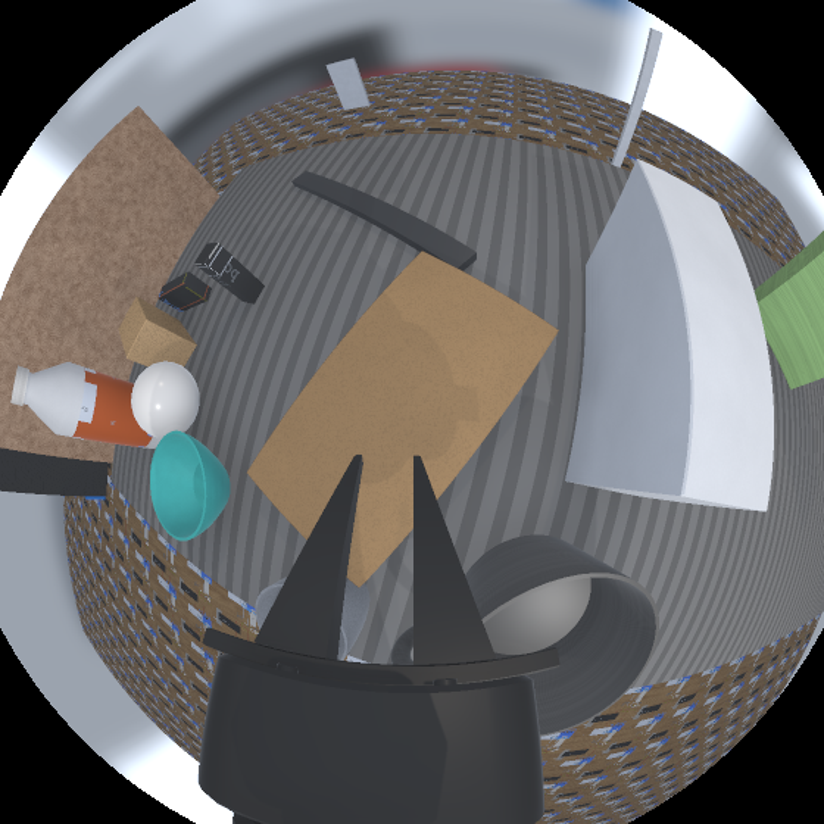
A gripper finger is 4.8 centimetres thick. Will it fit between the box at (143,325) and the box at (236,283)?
Yep
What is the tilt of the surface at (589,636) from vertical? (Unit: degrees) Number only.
3
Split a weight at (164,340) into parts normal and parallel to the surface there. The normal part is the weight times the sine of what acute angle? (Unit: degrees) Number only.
0
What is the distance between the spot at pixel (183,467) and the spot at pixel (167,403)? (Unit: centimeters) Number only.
5.9
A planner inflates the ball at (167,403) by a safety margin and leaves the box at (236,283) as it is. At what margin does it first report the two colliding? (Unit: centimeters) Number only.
7.8
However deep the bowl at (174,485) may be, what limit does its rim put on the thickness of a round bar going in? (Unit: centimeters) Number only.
7.8
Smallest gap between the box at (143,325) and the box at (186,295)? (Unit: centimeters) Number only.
1.1
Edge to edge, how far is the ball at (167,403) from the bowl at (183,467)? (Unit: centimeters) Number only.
0.7
